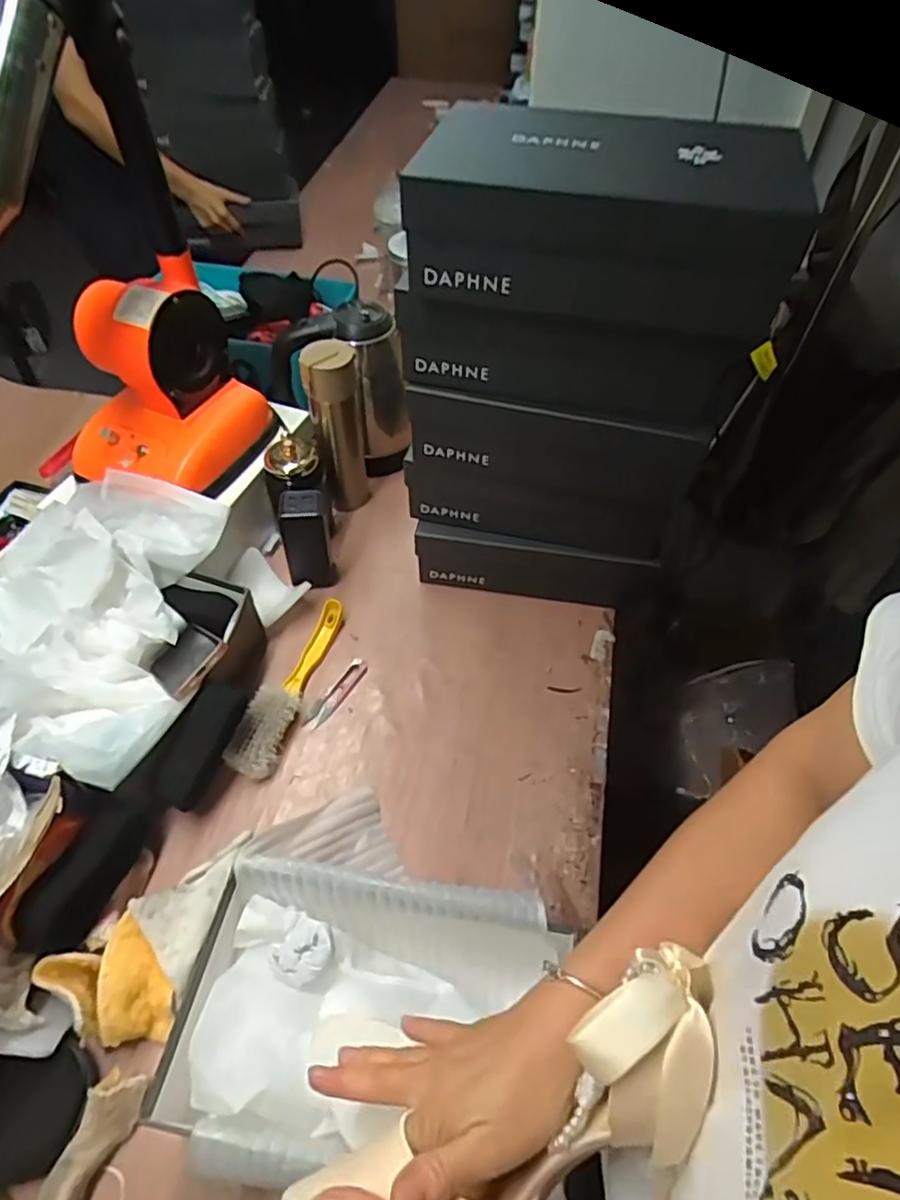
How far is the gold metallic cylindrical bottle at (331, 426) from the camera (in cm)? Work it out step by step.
Opposite edges: (325, 339), (349, 512)
Physical span across the view ≈ 23.5 cm
Span in pixels = √((349 − 325)² + (512 − 339)²) = 175 px
Focal length ≈ 640 px
Distance from the camera = focal length × physical span ÷ span in pixels = 640 × 23.5 ÷ 175 = 85.9 cm
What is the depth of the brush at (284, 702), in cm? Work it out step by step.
Opposite edges: (332, 599), (242, 776)
Physical span across the view ≈ 23.3 cm
Span in pixels = √((332 − 242)² + (776 − 599)²) = 199 px
Distance from the camera = focal length × physical span ÷ span in pixels = 640 × 23.3 ÷ 199 = 74.9 cm
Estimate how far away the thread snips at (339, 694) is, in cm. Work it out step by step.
Opposite edges: (365, 661), (306, 728)
Physical span across the view ≈ 10.5 cm
Span in pixels = √((365 − 306)² + (728 − 661)²) = 89 px
Distance from the camera = focal length × physical span ÷ span in pixels = 640 × 10.5 ÷ 89 = 75.5 cm
